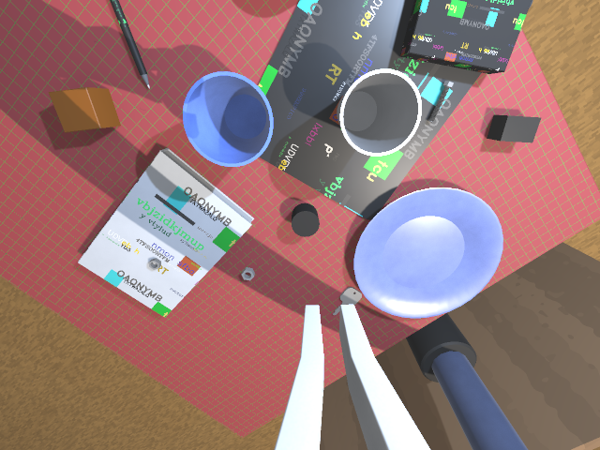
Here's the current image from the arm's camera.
Q1. Is the book seen at column 167, row 232 more distant from the camera than 20 cm?
A. No
B. Yes
A1. B

Q2. Depth to the cup seen at column 380, row 112, please.
A. 33.0 cm
B. 66.6 cm
C. 16.3 cm
D. 8.1 cm
A2. A

Q3. Compute the norm of the vector from the nut seen at column 247, row 271 to the box seen at column 465, row 33.
A. 62.8 cm
B. 37.2 cm
A3. B

Q4. Distance of the spot at column 18, row 43 from the lens?
A. 15.1 cm
B. 31.4 cm
C. 7.2 cm
A4. B

Q5. Give me the direct distance from the cap seen at column 305, row 219 to the bolt seen at column 446, row 87.
A. 12.9 cm
B. 21.9 cm
A5. B

Q6. Tell me the distance between the cup seen at column 380, row 112 and the plate seen at column 428, row 252.
A. 20.6 cm
B. 6.6 cm
C. 11.7 cm
D. 3.8 cm
A6. A

Q7. What is the distance between the camera and the cap seen at column 305, row 219?
A. 3.6 cm
B. 7.8 cm
C. 16.8 cm
D. 36.3 cm
A7. D

